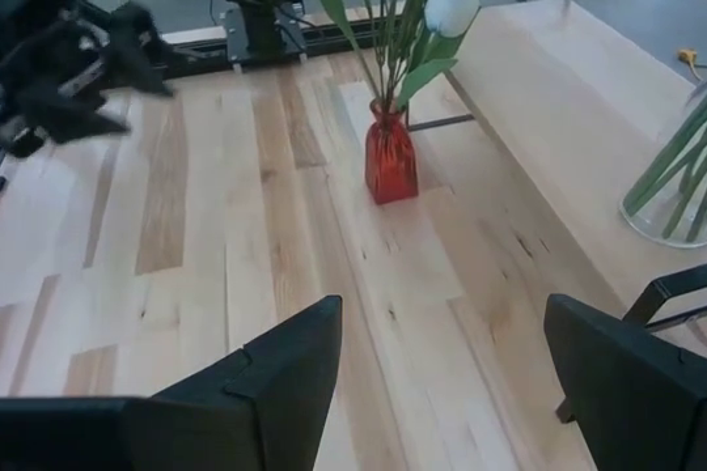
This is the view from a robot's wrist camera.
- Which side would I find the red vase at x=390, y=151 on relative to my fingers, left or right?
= left
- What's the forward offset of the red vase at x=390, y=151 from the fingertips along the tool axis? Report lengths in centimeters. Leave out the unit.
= 36.0
